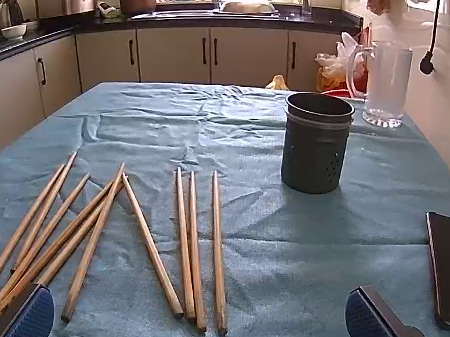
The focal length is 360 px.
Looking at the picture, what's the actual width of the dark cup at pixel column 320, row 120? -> 7.1 centimetres
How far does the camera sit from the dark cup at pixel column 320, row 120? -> 35.5 centimetres
